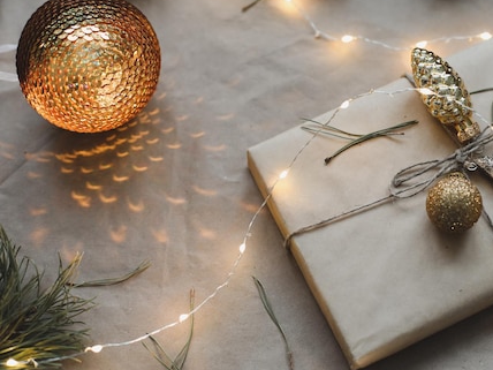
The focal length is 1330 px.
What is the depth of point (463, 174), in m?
0.872
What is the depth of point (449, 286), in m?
0.857
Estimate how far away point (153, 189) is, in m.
0.917
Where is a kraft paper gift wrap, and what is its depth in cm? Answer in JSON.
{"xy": [400, 240], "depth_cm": 86.8}
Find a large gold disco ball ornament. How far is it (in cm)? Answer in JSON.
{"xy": [88, 61], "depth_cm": 84.9}
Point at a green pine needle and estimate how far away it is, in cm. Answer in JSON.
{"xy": [274, 319], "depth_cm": 88.1}
